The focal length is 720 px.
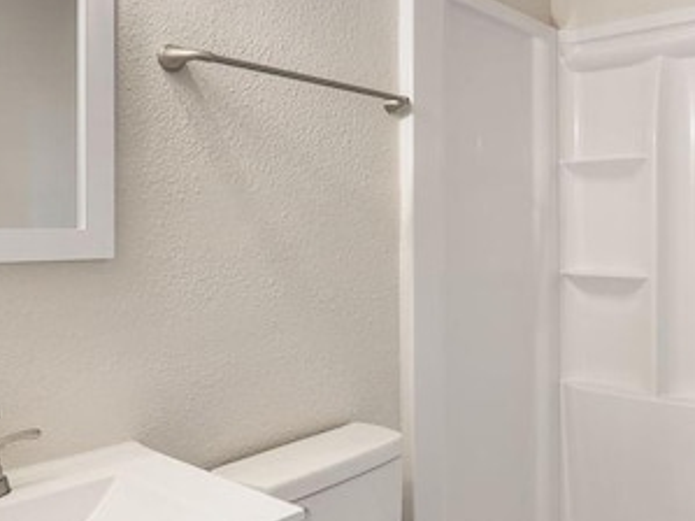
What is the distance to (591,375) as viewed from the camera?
2309mm

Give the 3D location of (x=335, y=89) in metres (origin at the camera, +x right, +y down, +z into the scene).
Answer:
(-0.02, -0.38, 1.71)

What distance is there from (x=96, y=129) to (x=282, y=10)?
52 centimetres

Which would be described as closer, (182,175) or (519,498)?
(182,175)

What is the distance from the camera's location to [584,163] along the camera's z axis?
232 centimetres

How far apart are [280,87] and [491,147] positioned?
79 centimetres

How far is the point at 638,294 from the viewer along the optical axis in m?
2.20

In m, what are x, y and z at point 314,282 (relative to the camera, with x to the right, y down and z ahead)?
(-0.07, 0.05, 1.66)

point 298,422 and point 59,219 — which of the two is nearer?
point 59,219

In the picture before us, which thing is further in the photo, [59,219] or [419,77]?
[419,77]

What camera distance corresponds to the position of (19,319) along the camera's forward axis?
4.09ft

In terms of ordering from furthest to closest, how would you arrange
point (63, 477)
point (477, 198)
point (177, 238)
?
1. point (477, 198)
2. point (177, 238)
3. point (63, 477)

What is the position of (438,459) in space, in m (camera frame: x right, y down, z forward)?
(0.25, 0.54, 1.88)

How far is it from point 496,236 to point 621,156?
1.63 ft

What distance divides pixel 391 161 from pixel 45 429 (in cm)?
99

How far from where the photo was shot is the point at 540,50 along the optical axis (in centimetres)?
233

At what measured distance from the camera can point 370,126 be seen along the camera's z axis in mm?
1795

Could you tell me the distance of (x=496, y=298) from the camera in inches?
84.0

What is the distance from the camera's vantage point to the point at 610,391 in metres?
2.22

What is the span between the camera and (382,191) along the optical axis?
181cm

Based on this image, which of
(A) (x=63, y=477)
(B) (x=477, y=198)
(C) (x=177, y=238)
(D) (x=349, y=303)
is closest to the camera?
(A) (x=63, y=477)

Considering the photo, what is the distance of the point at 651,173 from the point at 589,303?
1.55 ft

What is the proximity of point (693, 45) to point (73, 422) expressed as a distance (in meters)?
1.92
